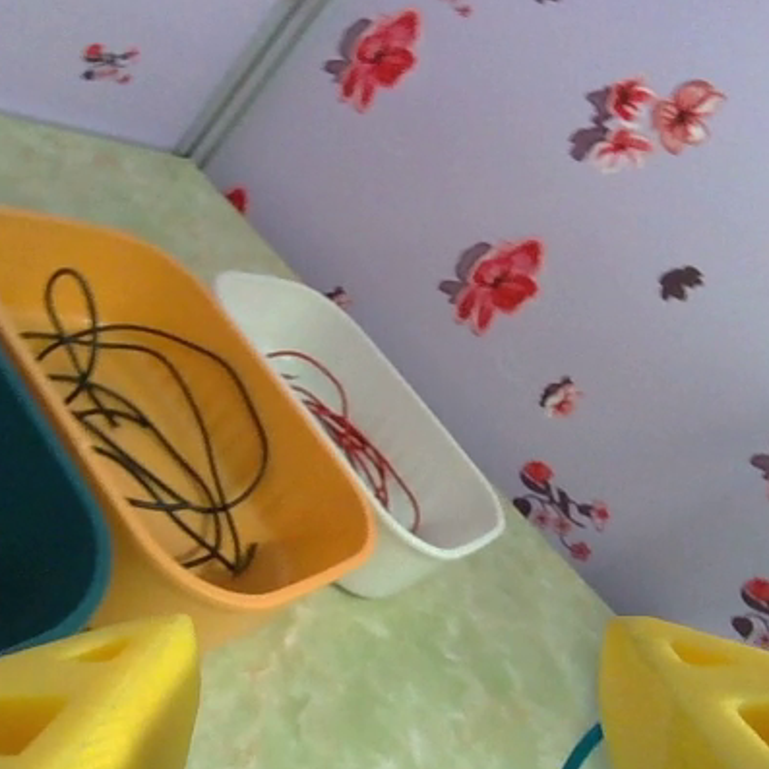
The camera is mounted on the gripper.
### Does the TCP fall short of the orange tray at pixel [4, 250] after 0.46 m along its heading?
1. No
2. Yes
1

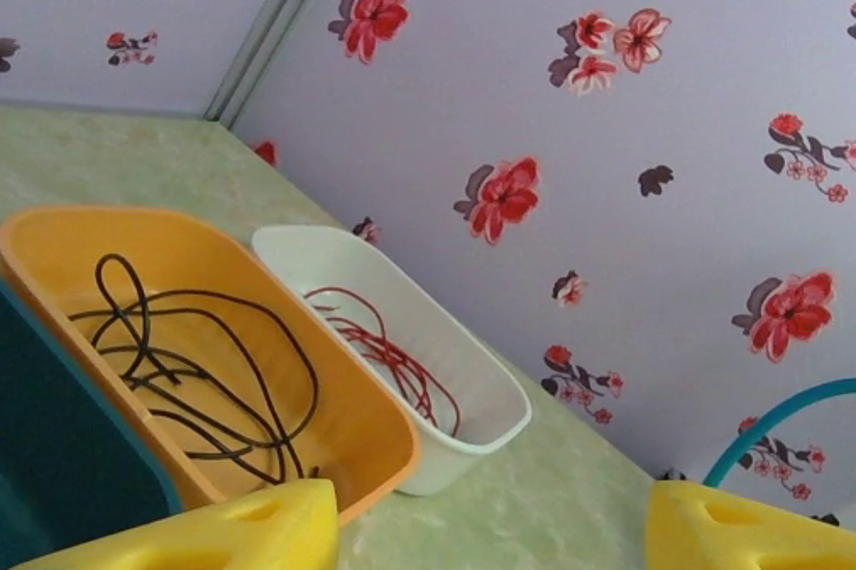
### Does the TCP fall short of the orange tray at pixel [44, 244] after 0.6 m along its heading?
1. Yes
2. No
2

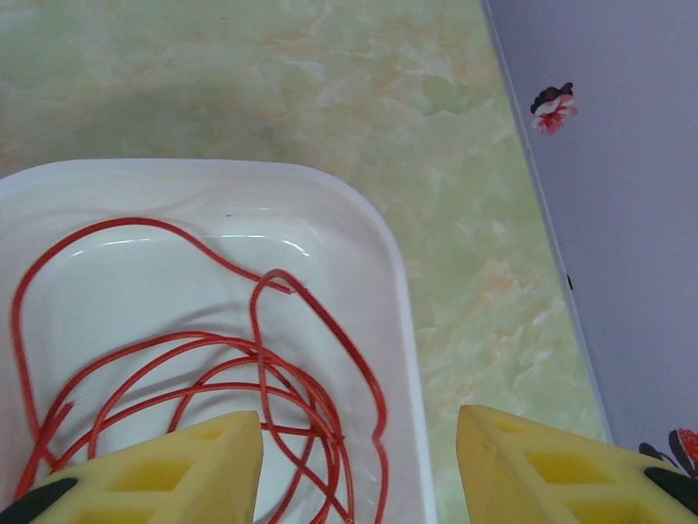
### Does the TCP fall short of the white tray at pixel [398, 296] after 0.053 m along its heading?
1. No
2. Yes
2

